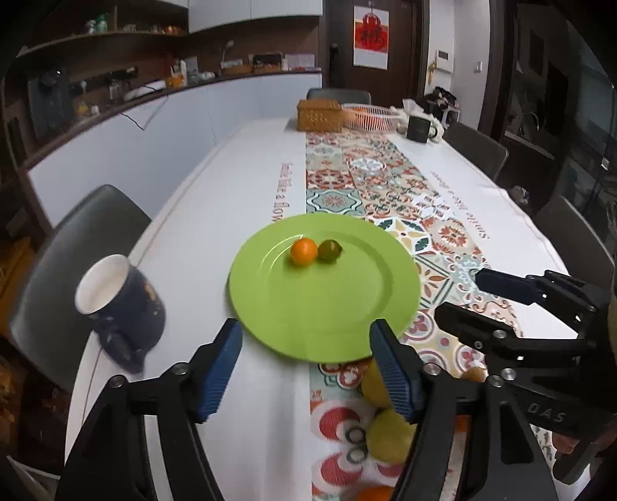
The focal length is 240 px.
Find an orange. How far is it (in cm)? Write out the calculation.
Location: (305, 251)
Edge pixels: (293, 262), (314, 242)
Size in the image = sqrt((314 - 293)^2 + (262 - 242)^2) = 29 px
Real size ≈ 3.5 cm
Distance from the camera = focal length * real size / size in the image = 240 * 3.5 / 29 = 29.0 cm
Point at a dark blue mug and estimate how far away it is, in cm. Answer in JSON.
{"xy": [114, 295], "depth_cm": 16.2}
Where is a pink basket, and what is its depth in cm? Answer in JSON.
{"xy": [361, 117], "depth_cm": 74.0}
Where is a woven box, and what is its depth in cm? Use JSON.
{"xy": [318, 115], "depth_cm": 71.4}
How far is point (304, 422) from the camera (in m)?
0.172
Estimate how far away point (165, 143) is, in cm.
102.6
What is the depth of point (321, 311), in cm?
24.9
